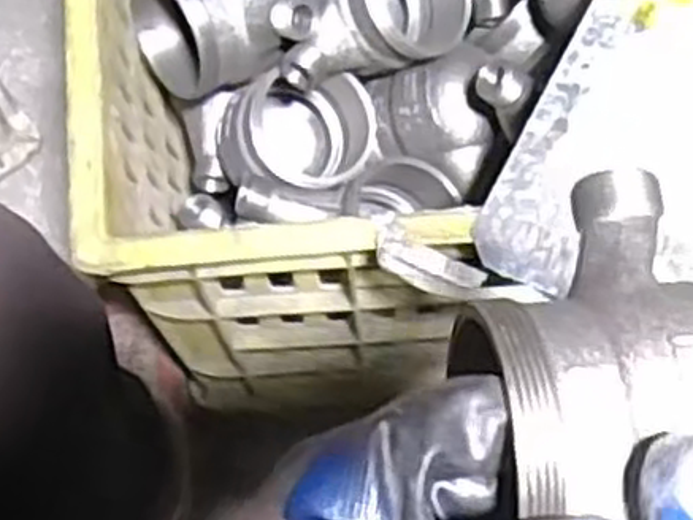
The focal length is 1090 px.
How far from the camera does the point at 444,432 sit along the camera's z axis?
24.8 centimetres

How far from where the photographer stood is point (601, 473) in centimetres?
24.9

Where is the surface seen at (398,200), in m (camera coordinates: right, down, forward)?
(0.031, -0.035, 0.651)

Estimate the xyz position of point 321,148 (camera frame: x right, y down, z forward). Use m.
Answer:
(-0.016, -0.073, 0.713)

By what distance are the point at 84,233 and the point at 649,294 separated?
0.33 metres

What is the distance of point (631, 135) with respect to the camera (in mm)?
533

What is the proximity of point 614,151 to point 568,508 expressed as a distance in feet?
1.03

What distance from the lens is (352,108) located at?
676 millimetres

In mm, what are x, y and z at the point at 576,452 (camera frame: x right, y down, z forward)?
(53, 44, 249)

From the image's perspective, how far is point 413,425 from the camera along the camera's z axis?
0.815ft

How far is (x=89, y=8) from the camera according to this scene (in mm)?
580

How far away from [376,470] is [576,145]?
320 mm

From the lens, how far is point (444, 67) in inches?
25.69

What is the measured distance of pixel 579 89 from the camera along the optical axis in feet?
1.78

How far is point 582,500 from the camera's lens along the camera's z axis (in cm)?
24.8
